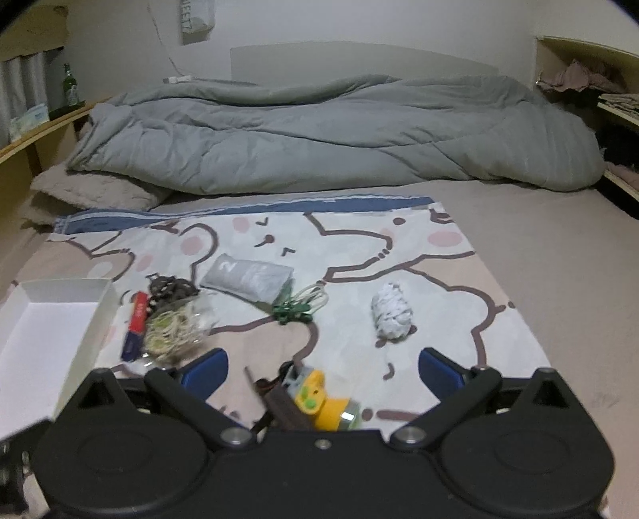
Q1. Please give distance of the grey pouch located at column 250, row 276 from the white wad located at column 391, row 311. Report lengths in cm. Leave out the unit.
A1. 20.6

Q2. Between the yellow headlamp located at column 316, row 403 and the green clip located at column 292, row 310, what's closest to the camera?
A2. yellow headlamp

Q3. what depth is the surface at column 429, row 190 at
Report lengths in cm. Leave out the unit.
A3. 70.8

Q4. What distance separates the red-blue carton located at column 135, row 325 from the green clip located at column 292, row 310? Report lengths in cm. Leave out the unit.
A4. 20.9

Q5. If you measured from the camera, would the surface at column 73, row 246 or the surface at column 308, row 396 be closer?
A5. surface at column 308, row 396

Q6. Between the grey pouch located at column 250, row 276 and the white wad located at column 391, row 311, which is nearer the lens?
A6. white wad

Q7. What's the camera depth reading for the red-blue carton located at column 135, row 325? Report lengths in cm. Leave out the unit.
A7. 31.9

